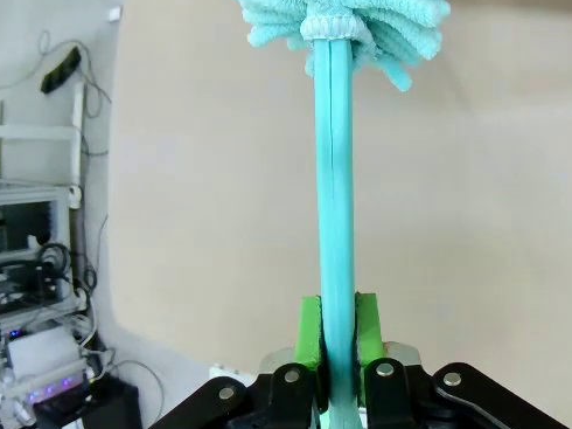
the depth at the duster seen at <333, 145>?
Answer: 11.1 cm or so.
I need the actual distance from pixel <232, 206> to the duster seen at <333, 145>, not the on-screen one.
Answer: Roughly 36.0 cm.
Which one is deeper in the image, pixel <232, 206> or pixel <67, 402>?
Answer: Pixel <67, 402> is more distant.
